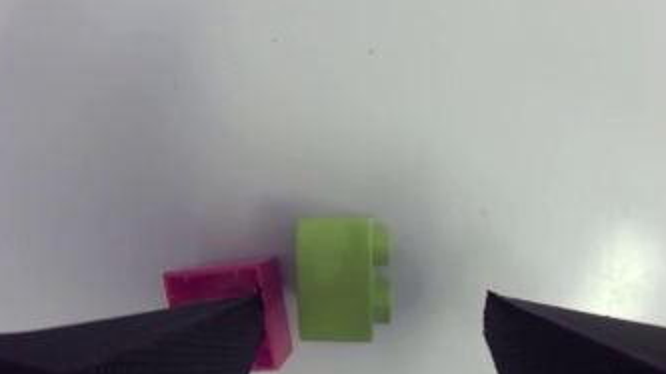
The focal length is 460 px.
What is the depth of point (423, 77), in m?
0.14
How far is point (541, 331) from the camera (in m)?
0.08
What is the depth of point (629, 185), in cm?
13.9
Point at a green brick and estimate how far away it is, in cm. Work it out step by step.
Pixel: (343, 243)
Edge pixels: (344, 219), (344, 341)
Size in pixels = 341 - 219 = 122 px
True size ~ 3.1 cm
Depth = focal length * true size / size in pixels = 460 * 3.1 / 122 = 11.7 cm
